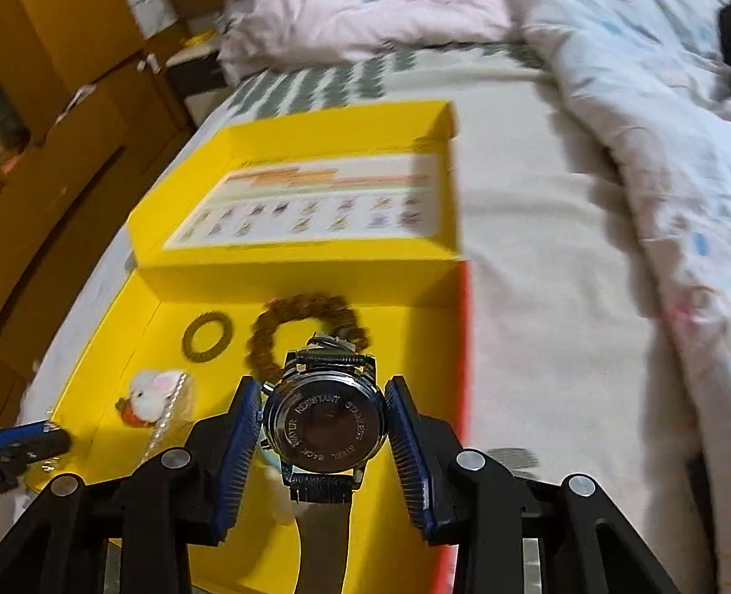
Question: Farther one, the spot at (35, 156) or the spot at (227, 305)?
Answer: The spot at (35, 156), it's more distant.

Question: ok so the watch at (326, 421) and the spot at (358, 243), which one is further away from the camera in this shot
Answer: The spot at (358, 243) sits farther back.

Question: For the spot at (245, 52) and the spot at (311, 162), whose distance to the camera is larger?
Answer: I'd go with the spot at (245, 52).

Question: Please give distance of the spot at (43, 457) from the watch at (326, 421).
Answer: That's roughly 216 mm.

